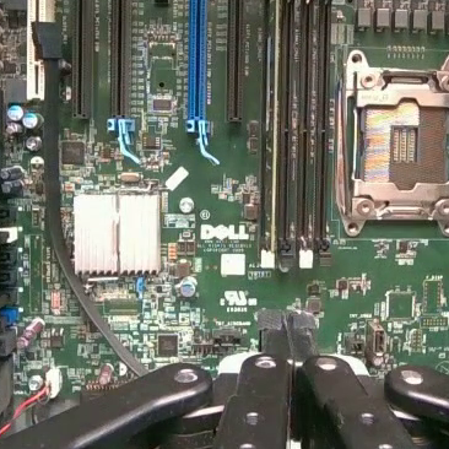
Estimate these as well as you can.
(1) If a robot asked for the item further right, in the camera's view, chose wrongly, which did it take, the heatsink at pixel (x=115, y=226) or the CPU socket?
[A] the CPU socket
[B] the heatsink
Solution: [B] the heatsink
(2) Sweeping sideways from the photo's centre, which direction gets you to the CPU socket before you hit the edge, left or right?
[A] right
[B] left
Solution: [A] right
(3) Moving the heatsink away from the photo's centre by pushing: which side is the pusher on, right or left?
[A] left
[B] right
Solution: [B] right
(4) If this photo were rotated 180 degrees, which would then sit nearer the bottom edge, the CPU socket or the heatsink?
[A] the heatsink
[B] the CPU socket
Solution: [B] the CPU socket
